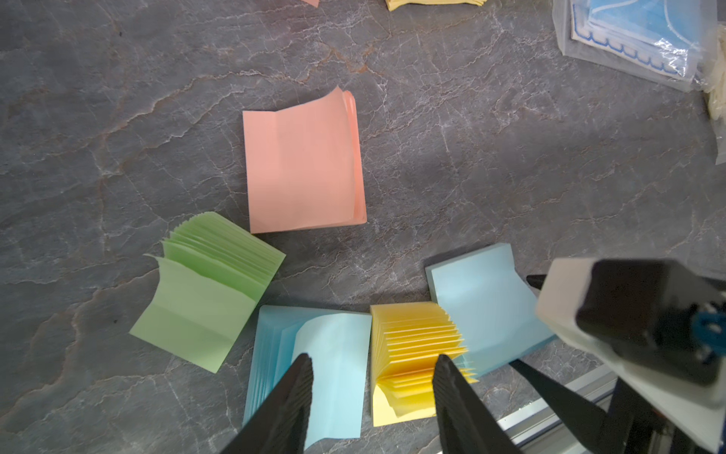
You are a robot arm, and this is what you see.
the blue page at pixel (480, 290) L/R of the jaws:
right
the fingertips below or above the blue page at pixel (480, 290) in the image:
below
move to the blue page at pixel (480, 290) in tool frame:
0.092 m to the right, 0.051 m down, 0.101 m forward
